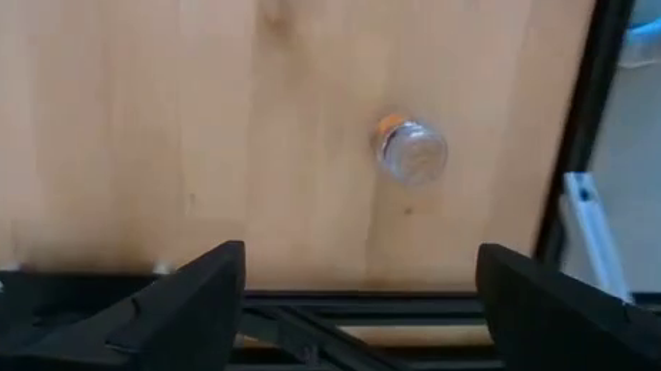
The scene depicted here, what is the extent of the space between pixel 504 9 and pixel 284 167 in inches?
7.34

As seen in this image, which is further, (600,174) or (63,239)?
(600,174)

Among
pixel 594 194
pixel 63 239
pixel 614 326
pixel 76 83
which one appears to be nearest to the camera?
pixel 614 326

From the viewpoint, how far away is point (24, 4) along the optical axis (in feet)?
0.89

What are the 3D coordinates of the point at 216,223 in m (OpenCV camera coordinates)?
(-0.083, 0.028, 0.335)

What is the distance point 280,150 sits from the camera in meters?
0.33

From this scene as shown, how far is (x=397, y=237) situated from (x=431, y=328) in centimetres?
8.4

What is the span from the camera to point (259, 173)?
328 mm

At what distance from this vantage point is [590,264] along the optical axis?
0.34 metres

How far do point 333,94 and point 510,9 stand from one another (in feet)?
0.44

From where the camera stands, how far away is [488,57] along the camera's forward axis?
32.6cm

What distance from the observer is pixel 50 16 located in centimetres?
27.6

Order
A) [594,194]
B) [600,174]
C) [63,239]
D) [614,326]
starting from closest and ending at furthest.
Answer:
[614,326], [63,239], [594,194], [600,174]

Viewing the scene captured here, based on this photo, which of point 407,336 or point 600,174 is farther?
point 600,174

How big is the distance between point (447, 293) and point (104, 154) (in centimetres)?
28.1

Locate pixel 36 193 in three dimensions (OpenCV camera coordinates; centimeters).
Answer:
(-20.2, 0.5, 30.9)

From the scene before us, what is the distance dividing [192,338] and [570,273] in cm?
35.7

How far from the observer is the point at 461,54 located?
322 millimetres

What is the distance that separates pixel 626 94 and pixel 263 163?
106.6 centimetres

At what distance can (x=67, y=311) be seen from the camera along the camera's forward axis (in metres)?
0.30

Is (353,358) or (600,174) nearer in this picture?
(353,358)

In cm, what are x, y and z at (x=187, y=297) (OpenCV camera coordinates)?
(-2.3, 1.8, 7.4)

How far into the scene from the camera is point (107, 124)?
30.2cm
